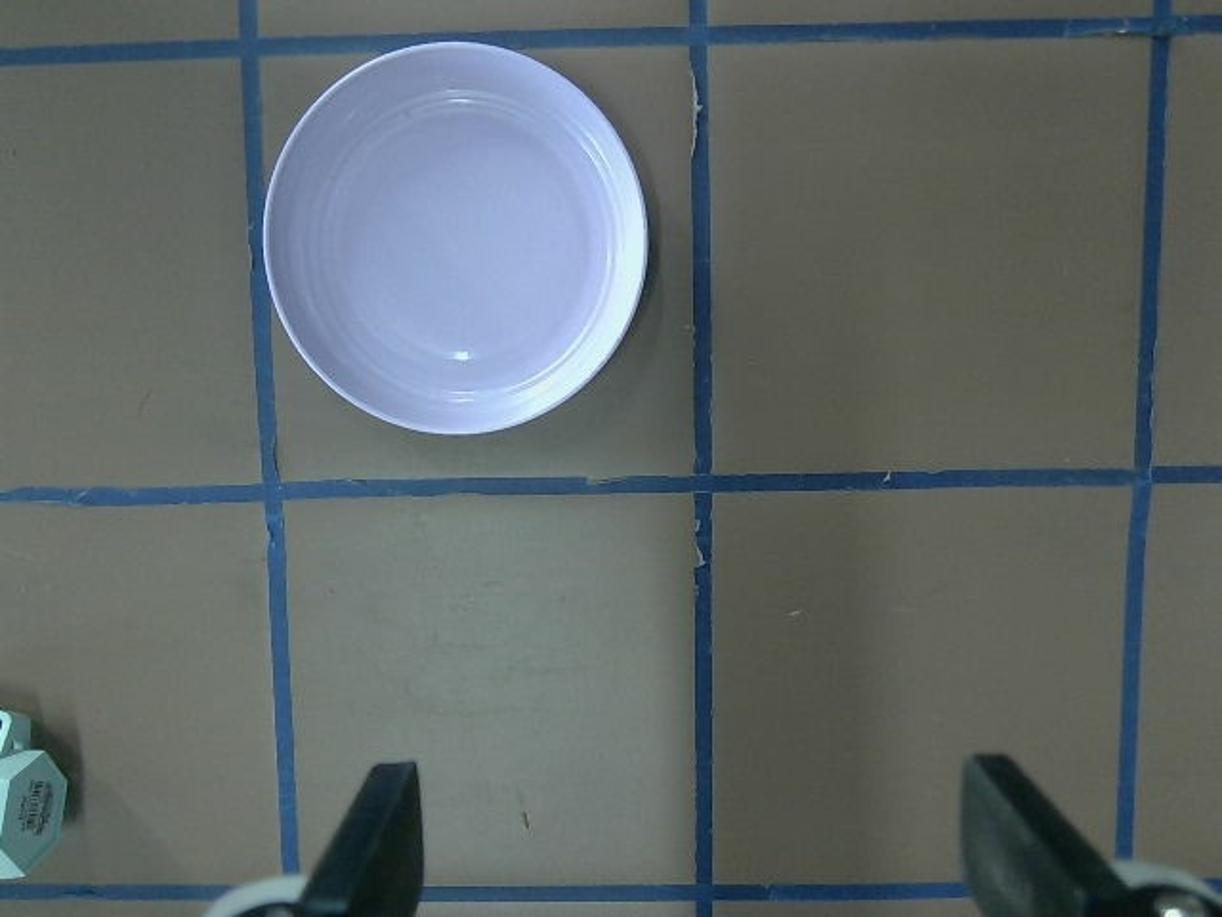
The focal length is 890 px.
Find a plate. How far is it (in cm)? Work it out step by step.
Position in the image: (455, 237)
Endpoints: (455, 42), (455, 432)
Size in the image = 432 - 42 = 390 px
Real size ≈ 20.1 cm
Depth = focal length * real size / size in the image = 890 * 20.1 / 390 = 45.9 cm
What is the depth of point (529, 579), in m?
0.504
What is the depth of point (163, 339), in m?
0.497
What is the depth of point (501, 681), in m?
0.511
